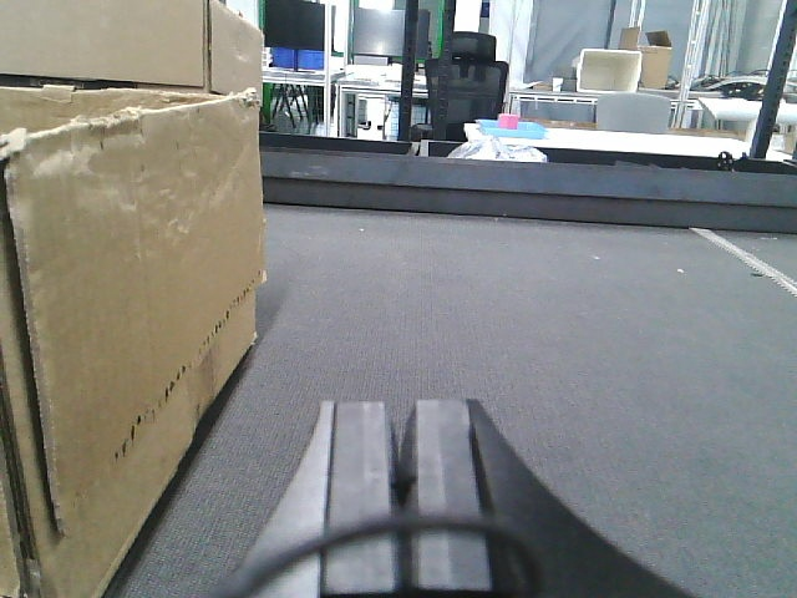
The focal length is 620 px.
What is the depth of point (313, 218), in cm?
88.8
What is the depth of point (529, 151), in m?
1.700
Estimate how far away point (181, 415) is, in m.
0.348
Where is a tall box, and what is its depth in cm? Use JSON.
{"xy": [137, 274], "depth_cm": 27.7}
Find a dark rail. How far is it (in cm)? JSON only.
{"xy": [522, 186], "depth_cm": 92.0}
